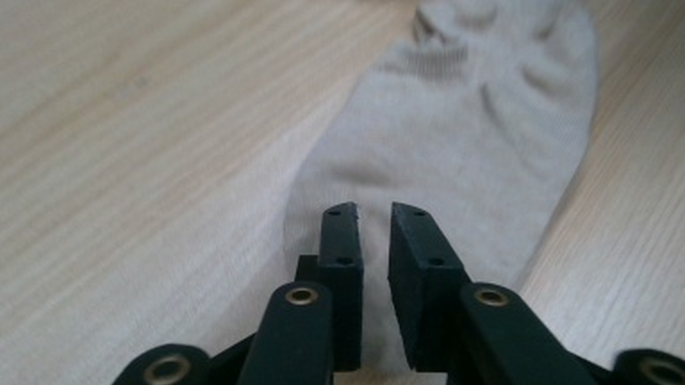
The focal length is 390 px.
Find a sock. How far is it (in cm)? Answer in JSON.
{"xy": [453, 138], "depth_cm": 14.9}
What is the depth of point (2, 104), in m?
0.156
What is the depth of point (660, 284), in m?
0.126
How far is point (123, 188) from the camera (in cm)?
14.0
